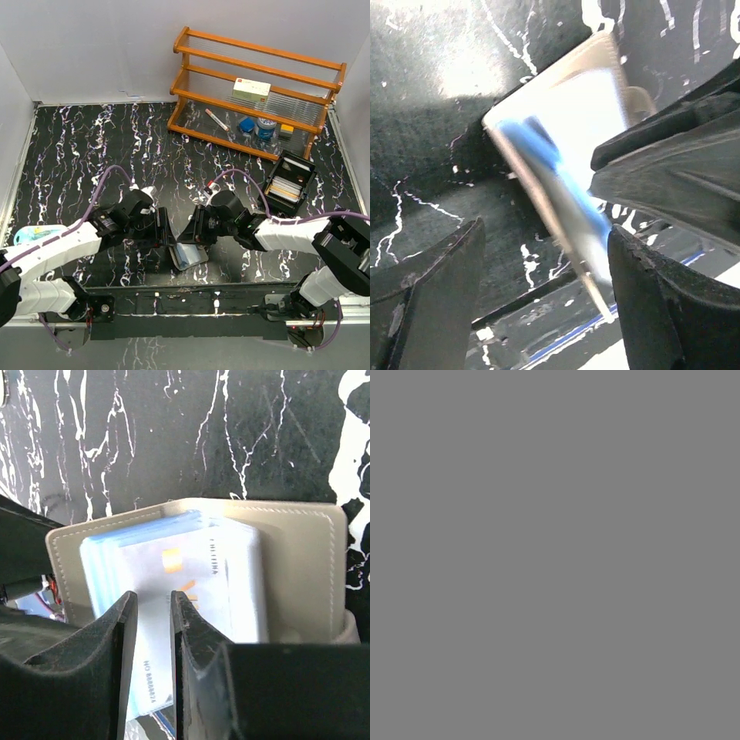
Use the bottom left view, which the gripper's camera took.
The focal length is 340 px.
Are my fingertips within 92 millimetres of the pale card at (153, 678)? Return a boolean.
True
